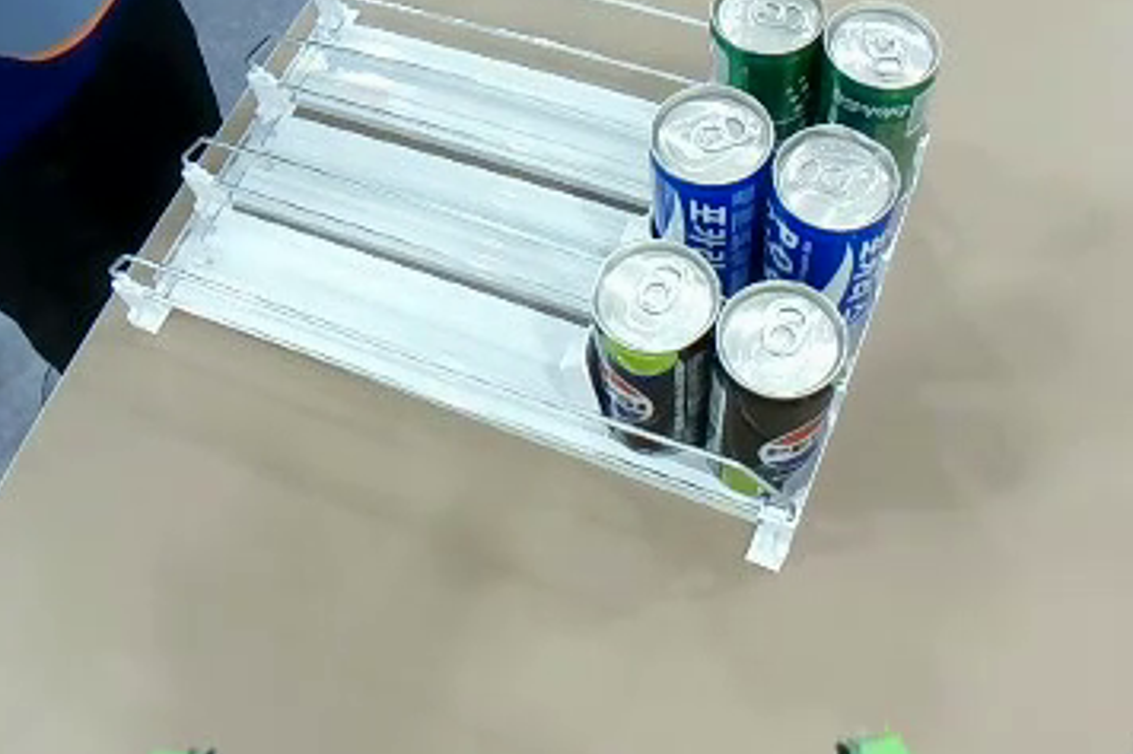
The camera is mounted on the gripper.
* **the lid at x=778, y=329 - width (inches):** 2.0
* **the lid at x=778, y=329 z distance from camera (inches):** 17.2
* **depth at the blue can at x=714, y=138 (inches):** 18.0
